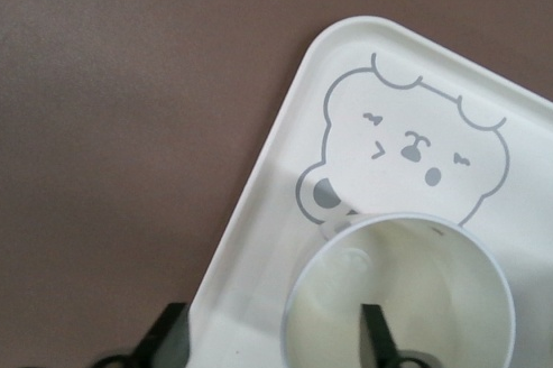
Within the frame, could more equal-width items be lined up side by side to the right of the tray at (550,189) than to its left?
a. yes
b. no
-> b
If the left and right halves of the photo were swapped, would the part of the tray at (550,189) end up in the right half?
a. yes
b. no
-> b
Is a right pan the correct fix for the close cup at (440,290) being off-centre?
a. yes
b. no
-> a
Which direction in the camera image, right or left, would you advise sending the gripper so it ends up farther from the close cup at (440,290)?
a. left
b. right
-> a
